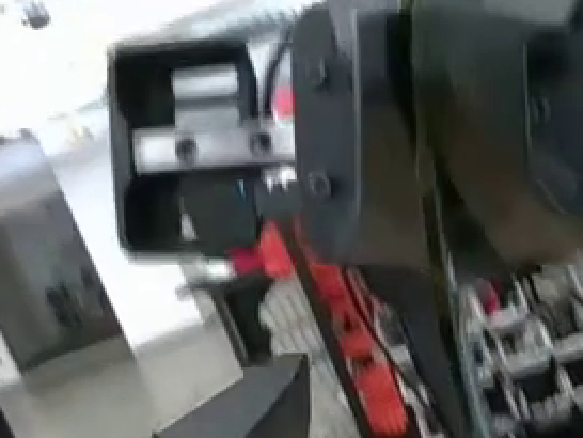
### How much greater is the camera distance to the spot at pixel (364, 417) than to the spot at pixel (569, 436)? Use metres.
Around 0.62 m.

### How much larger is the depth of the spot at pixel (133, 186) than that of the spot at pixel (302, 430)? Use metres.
Around 0.09 m.

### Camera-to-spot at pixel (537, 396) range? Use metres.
Around 2.08 m.

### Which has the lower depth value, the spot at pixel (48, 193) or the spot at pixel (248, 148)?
The spot at pixel (248, 148).

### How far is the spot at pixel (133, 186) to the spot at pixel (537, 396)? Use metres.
Around 2.14 m.

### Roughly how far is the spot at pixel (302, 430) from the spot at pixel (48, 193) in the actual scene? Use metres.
Around 5.12 m.

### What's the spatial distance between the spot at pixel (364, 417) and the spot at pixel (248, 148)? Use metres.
Around 2.65 m.

